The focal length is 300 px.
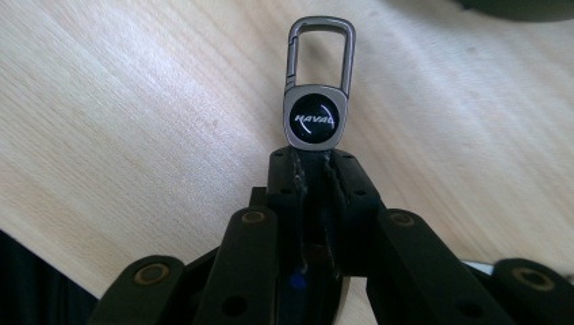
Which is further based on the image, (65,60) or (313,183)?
(65,60)

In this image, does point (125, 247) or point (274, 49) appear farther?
point (125, 247)

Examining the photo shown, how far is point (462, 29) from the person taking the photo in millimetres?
110

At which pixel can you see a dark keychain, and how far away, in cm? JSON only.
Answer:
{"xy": [312, 118], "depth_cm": 9.2}

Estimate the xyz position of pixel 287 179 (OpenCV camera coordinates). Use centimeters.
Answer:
(0.0, 0.5, 8.3)

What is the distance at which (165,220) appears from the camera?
5.18 inches

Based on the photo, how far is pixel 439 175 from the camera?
125 millimetres

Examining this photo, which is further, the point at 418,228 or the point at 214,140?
the point at 214,140

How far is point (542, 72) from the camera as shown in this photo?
0.372ft

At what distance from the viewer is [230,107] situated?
0.390 feet

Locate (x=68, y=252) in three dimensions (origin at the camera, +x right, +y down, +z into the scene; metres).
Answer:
(-0.102, 0.042, 0.136)

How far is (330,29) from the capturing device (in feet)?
0.335

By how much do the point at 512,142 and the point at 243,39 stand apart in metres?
0.117

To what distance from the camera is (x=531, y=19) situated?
10.8 centimetres

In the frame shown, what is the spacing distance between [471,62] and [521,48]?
0.019 m

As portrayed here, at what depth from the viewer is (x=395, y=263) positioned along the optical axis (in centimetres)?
6.1

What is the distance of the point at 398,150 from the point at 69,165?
140mm

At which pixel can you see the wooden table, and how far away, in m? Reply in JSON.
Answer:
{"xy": [137, 122], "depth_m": 0.120}

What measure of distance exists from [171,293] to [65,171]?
10.5 centimetres
